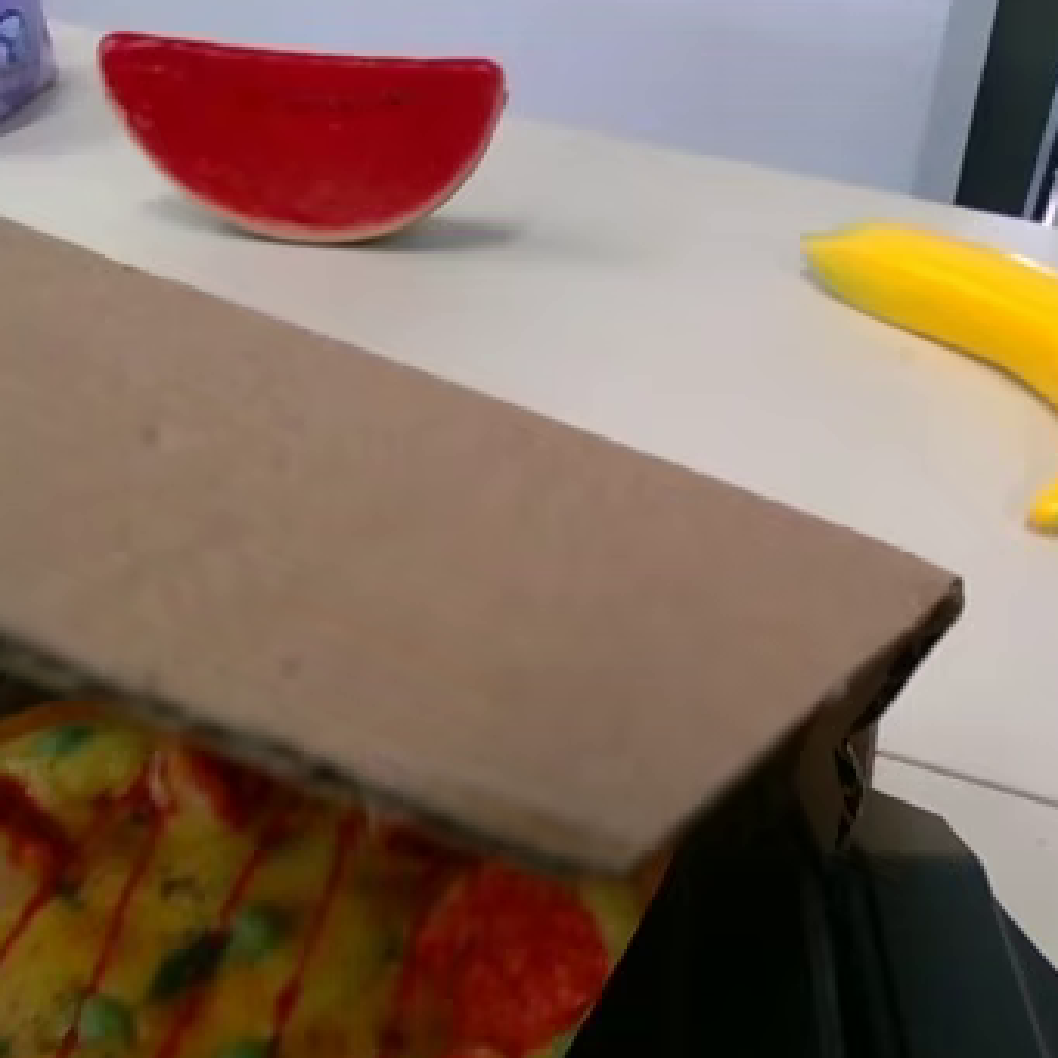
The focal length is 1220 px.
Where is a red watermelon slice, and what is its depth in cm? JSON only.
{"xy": [305, 144], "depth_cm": 44.6}
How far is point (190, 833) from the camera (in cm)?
21.3
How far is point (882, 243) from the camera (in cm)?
45.7
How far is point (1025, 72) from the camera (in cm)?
69.7
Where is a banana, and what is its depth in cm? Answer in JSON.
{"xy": [1028, 321], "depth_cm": 41.9}
